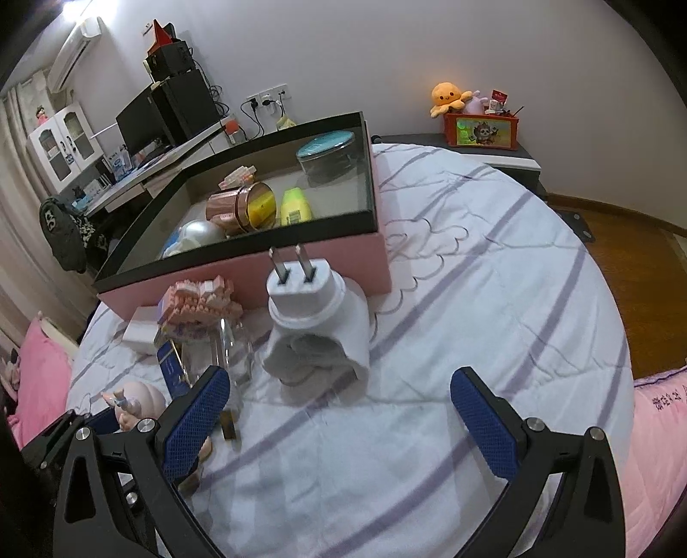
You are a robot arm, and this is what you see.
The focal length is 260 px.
camera to the point at (x=126, y=198) distance pls
Answer in mm. A rough figure will do. Format: JSON
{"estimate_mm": 1050}
Depth ordering question: the point at (x=254, y=460) in front of the point at (x=175, y=309) relative to the camera? Format: JSON
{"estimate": true}
Depth to the point at (x=398, y=125), please. Answer in mm. A rough figure will do. Format: JSON
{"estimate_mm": 1088}
How far back from the lens is the point at (x=530, y=280)? Answer in mm. A rough figure will do. Format: JSON
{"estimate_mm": 134}
